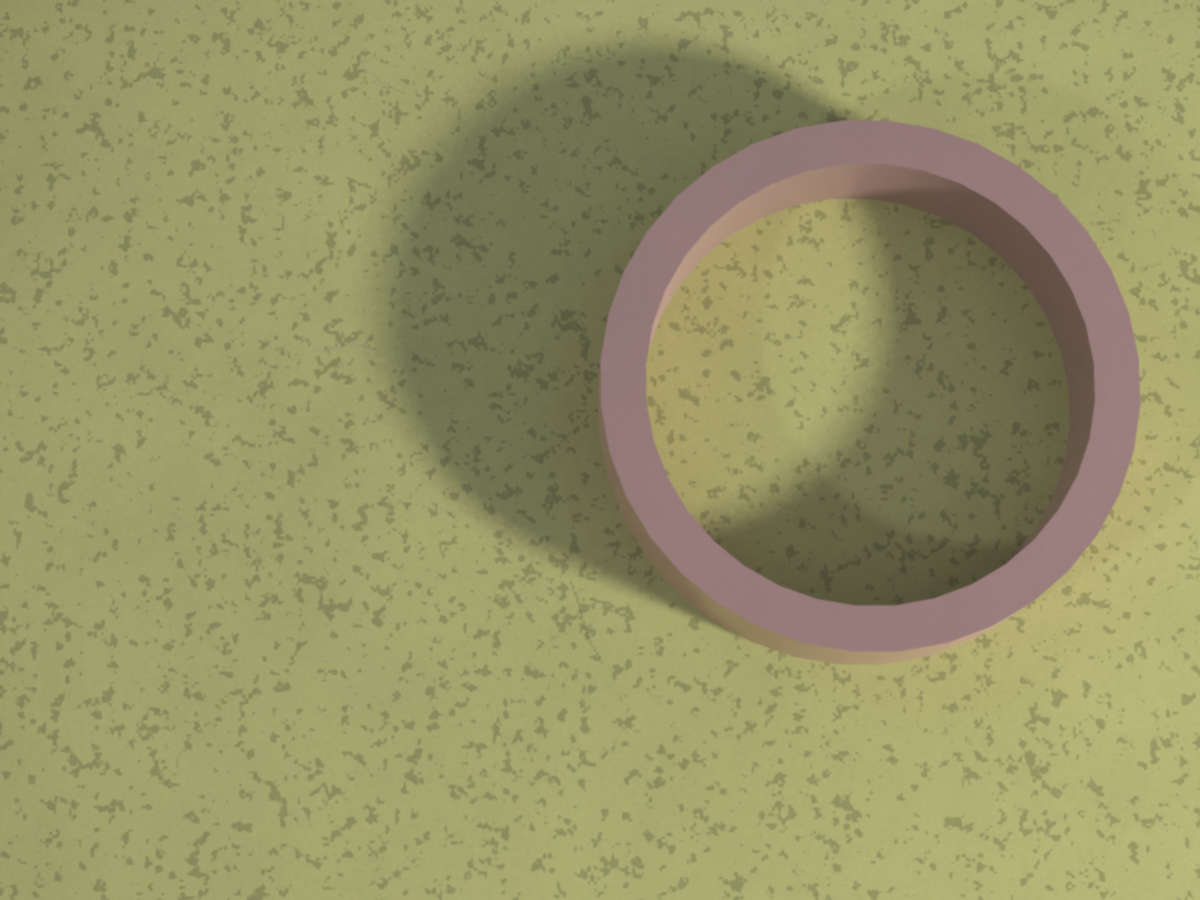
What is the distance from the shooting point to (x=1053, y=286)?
50.4 centimetres

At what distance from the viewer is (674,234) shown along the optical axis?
49.4 centimetres

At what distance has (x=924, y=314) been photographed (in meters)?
0.52

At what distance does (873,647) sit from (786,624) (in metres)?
0.01

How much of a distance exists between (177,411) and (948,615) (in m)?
0.14

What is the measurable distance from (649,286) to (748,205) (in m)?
0.03

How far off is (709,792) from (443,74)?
137 mm

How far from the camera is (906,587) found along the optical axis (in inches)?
20.07

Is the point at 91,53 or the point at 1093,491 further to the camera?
the point at 91,53

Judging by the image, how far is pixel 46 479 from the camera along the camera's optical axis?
51.0 cm

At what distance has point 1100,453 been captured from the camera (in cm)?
49.0

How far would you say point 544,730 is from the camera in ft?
1.66

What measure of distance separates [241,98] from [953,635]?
15.9 cm

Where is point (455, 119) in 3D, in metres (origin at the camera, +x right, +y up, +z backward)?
(-0.026, 0.059, -0.522)

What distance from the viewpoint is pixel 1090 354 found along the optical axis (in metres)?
0.49

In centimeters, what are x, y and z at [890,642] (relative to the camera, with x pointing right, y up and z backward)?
(4.8, -3.2, -48.4)

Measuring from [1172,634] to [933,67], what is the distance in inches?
4.33

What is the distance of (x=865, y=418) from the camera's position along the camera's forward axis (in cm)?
51.4

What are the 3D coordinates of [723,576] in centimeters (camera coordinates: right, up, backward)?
(2.1, -2.1, -48.5)
